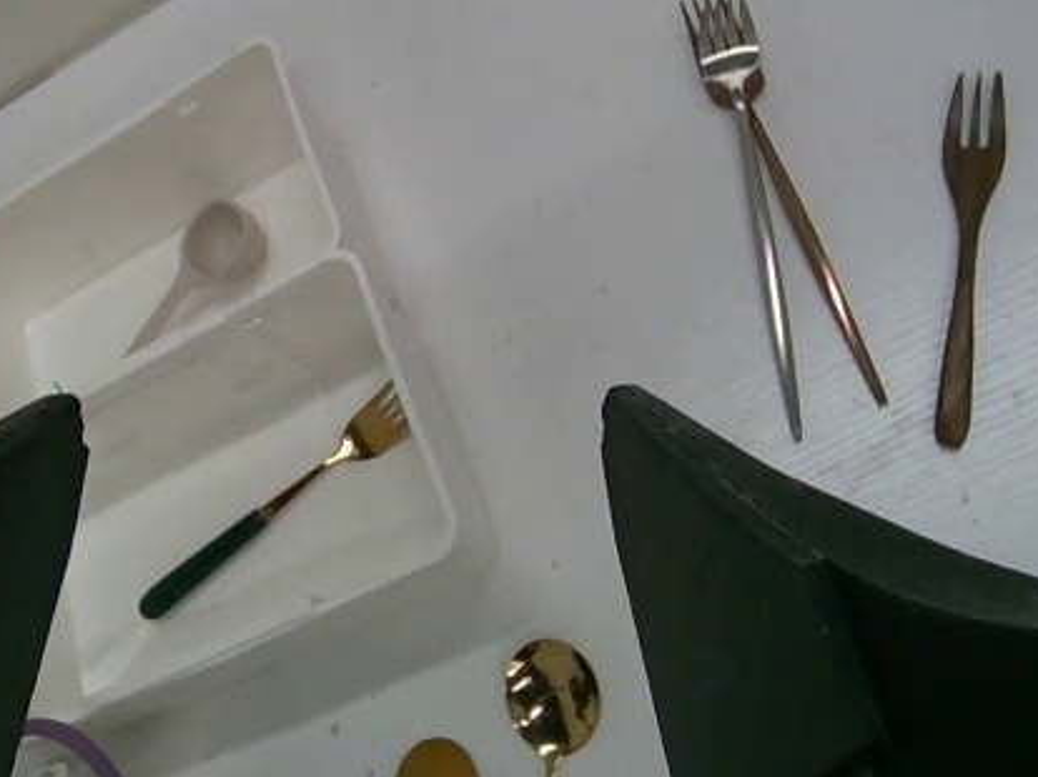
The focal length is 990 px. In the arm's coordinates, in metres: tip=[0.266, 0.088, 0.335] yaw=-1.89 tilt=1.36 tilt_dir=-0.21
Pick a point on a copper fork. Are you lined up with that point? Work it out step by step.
Copper fork: at (966, 179)
Where the gripper would land if lowered vertically: (717, 633)
Gap right in the image ≈ 0.131 m
Gap up in the image ≈ 0.175 m
Image right, in the arm's axes = (cos(yaw), sin(yaw)) = (cos(-1.89), sin(-1.89)) = (-0.314, -0.949)
Image up, in the arm's axes = (-sin(yaw), cos(yaw)) = (0.949, -0.314)
Move = gap right × image right + gap up × image up = 0.131 × (-0.314, -0.949) + 0.175 × (0.949, -0.314) = (0.125, -0.179) m
New position = tip + move = (0.266, 0.088) + (0.125, -0.179) = (0.391, -0.091) m
Distance to move = √(0.125² + (-0.179)²) = 0.218 m
Lined up (within 0.02 m)? 0.218 ≥ 0.02, so no
